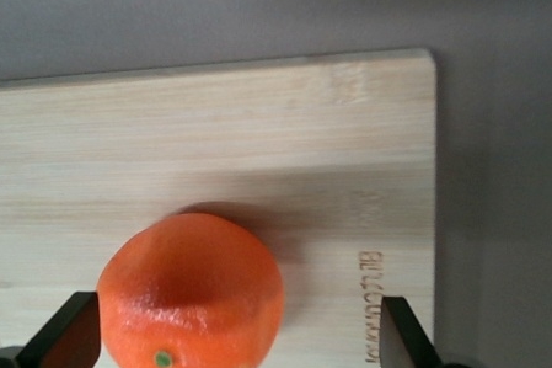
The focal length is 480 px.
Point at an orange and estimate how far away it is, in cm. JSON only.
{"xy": [193, 307], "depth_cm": 16.9}
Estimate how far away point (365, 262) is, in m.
0.212
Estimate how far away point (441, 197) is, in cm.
20.7
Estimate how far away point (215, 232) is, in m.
0.191
